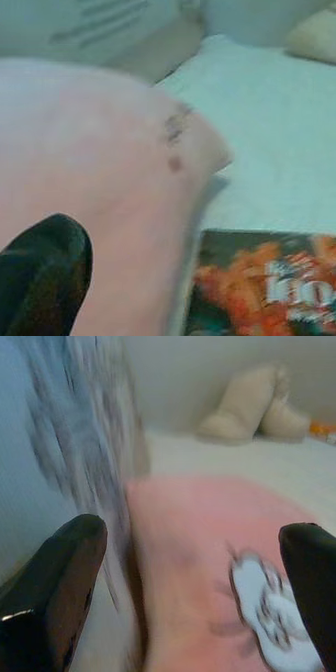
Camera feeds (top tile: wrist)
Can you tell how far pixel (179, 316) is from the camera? The camera is 30.1 cm from pixel (179, 316).
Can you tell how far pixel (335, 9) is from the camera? The camera is 106.3 cm from pixel (335, 9).
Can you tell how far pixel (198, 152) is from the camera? The camera is 35.4 cm from pixel (198, 152).
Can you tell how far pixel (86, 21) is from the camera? The camera is 67.5 cm from pixel (86, 21).
